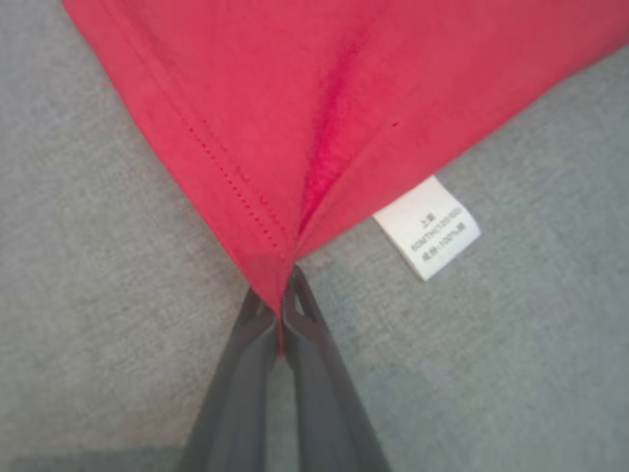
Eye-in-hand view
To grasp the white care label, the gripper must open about 1 inch.
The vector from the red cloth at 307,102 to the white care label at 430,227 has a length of 2 inches.
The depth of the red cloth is 4 inches.
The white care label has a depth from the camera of 4 inches.
